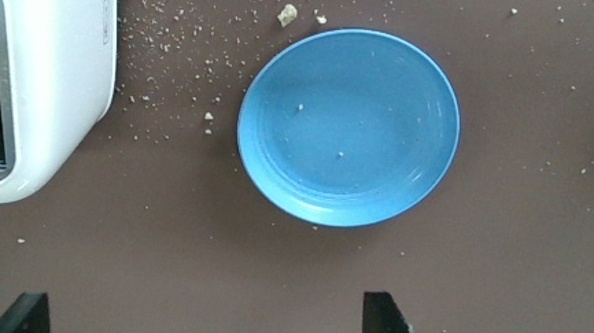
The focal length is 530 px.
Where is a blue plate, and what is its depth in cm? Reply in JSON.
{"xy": [349, 124], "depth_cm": 49.3}
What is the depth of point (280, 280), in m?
0.579
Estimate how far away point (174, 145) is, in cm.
52.0
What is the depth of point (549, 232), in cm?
53.4
